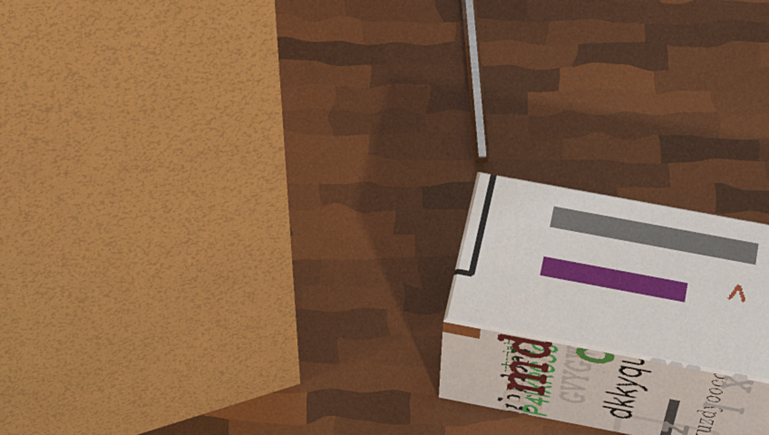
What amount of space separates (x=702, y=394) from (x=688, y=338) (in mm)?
16

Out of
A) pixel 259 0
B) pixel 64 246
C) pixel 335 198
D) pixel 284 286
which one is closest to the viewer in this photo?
pixel 259 0

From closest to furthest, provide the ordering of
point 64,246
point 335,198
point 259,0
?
point 259,0
point 64,246
point 335,198

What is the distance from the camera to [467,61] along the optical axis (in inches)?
23.01

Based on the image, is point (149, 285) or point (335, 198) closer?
point (149, 285)

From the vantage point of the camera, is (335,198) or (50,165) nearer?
(50,165)

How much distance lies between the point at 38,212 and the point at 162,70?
0.047m

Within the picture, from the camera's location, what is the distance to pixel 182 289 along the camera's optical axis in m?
0.474

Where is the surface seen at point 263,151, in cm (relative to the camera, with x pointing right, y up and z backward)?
(-2.6, 1.4, -43.8)

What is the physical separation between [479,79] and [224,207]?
147mm

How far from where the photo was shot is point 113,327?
1.565ft

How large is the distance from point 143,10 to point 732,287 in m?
0.181

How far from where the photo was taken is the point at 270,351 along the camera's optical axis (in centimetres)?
51.3

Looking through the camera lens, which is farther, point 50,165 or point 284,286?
point 284,286

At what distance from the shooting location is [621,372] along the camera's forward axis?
19.62 inches

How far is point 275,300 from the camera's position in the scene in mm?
493

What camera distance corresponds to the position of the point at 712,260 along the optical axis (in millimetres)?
504

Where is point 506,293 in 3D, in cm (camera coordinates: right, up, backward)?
(2.9, -1.8, -49.9)

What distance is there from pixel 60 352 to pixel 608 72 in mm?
189

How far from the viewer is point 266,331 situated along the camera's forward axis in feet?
1.652

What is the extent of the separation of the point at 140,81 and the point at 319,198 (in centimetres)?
16.4

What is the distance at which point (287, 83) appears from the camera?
0.583 m

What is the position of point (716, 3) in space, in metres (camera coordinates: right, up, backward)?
(0.096, 0.062, -0.598)
